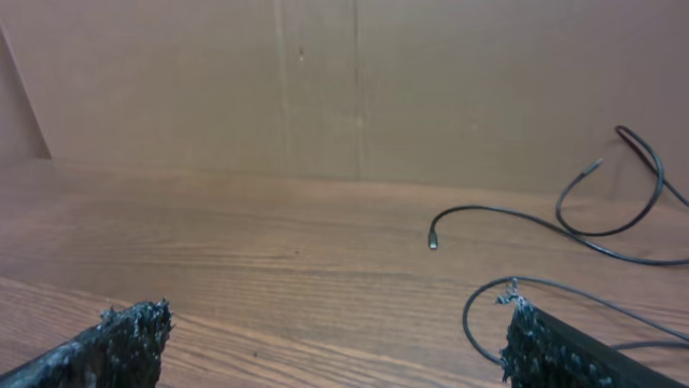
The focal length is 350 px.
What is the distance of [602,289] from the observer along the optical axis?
1.194ft

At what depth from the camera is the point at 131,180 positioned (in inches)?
28.62

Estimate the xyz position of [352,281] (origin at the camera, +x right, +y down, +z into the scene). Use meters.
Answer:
(0.013, 0.102, 0.399)

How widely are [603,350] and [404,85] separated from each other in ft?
1.79

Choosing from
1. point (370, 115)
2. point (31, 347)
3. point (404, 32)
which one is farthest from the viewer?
point (370, 115)

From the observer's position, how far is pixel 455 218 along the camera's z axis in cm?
51.5

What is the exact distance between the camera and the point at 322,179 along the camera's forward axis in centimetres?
67.6

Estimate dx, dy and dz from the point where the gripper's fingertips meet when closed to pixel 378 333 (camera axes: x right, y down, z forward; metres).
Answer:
(0.035, 0.098, 0.234)

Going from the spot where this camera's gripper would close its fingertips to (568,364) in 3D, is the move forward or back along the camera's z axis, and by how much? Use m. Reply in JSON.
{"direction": "back", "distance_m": 0.023}

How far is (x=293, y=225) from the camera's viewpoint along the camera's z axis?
52.1 centimetres

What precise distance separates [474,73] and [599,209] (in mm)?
275

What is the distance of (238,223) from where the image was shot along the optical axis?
1.763 ft

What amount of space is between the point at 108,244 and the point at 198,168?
29.4 cm

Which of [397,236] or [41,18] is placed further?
[41,18]

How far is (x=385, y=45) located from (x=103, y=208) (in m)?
0.56

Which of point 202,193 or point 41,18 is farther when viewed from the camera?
point 41,18

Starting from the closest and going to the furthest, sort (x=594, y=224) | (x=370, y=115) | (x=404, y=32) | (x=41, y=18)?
(x=594, y=224), (x=404, y=32), (x=370, y=115), (x=41, y=18)

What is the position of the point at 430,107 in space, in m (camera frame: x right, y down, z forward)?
(0.145, -0.139, 0.570)

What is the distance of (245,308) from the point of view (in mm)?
369

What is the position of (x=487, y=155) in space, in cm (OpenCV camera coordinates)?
(24.0, -6.0, 57.3)

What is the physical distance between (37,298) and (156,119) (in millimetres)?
447

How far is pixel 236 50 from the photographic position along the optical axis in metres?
0.63

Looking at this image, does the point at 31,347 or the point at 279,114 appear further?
the point at 279,114

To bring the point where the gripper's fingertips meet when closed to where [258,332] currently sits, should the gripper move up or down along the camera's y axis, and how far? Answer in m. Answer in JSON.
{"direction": "down", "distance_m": 0.101}

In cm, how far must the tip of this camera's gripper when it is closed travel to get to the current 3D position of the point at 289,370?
24.0

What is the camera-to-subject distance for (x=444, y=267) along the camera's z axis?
16.22 inches

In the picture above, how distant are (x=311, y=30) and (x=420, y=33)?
179mm
